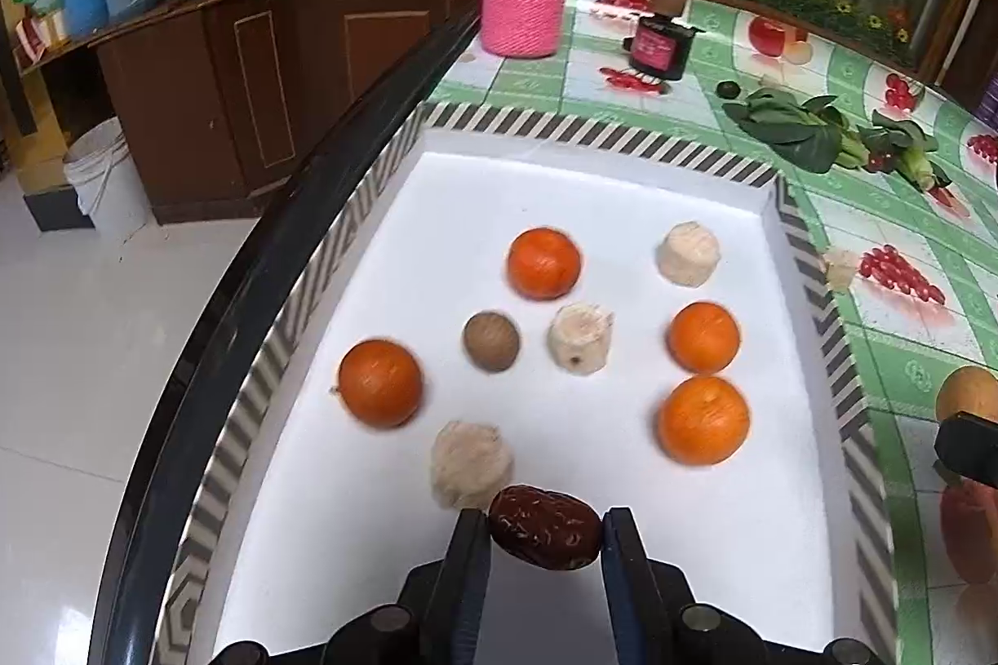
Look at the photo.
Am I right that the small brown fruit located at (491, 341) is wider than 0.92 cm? yes
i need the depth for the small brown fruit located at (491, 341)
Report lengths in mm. 186
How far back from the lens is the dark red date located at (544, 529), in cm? 11.4
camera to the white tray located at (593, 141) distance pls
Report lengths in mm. 267
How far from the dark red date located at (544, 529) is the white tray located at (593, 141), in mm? 237
